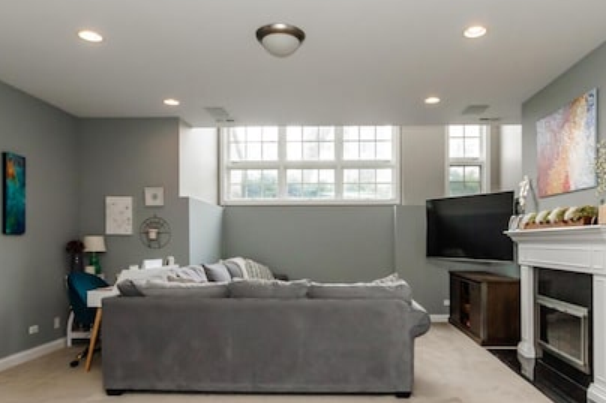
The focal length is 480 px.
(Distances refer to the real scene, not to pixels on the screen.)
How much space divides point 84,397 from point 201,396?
878mm

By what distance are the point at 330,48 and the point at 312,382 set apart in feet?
8.31

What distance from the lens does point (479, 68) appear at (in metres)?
4.19

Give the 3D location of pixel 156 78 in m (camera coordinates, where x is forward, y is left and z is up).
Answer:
(4.50, 1.33, 1.10)

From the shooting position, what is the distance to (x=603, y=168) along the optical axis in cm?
346

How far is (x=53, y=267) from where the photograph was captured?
205 inches

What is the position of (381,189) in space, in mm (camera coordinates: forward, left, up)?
(8044, -1321, 176)

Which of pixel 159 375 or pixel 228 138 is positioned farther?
pixel 228 138

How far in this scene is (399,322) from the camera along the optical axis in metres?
3.45

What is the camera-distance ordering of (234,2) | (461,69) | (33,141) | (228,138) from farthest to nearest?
(228,138) → (33,141) → (461,69) → (234,2)

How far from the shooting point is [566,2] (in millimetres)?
3090

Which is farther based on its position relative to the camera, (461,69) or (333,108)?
(333,108)

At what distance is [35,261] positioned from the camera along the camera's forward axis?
16.1 ft

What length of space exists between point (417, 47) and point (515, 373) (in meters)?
2.86

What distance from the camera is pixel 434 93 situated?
4875 mm

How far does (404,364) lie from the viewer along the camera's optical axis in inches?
135

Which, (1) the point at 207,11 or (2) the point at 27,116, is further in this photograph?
(2) the point at 27,116

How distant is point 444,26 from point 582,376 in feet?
9.79

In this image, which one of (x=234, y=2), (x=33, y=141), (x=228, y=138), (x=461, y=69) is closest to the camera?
(x=234, y=2)

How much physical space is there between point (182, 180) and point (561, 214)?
4.13 meters

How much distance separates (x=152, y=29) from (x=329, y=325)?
2.45 metres

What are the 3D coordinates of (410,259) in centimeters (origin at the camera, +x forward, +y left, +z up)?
(724, -164, -91)

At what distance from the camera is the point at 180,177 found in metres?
5.88
